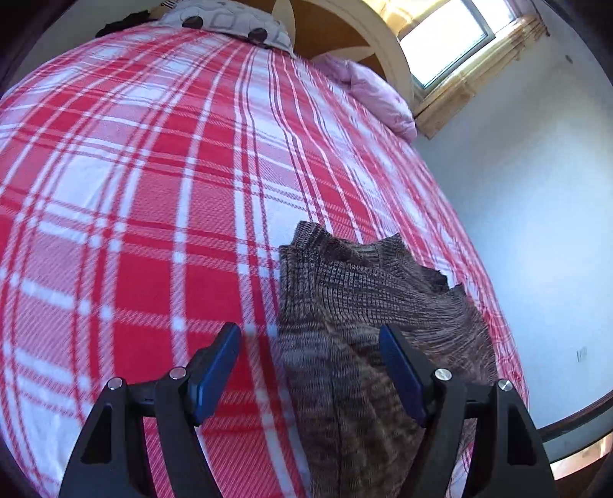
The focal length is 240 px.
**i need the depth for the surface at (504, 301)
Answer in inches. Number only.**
45

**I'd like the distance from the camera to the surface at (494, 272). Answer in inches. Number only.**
49

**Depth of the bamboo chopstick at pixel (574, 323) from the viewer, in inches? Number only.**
bamboo chopstick not visible

